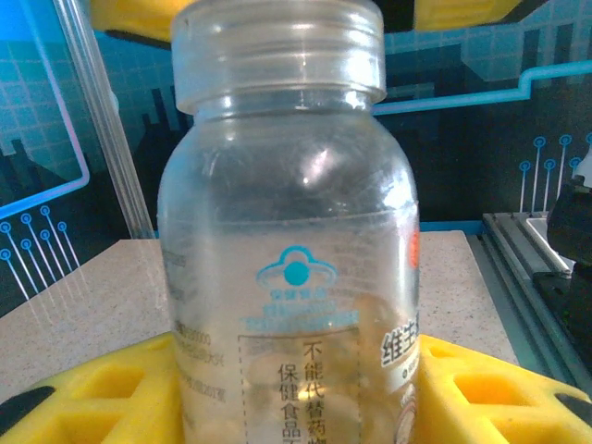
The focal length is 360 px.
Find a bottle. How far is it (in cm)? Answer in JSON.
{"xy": [289, 224], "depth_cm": 4.9}
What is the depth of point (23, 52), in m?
0.608
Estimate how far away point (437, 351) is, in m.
0.079
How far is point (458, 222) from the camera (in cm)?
66.5
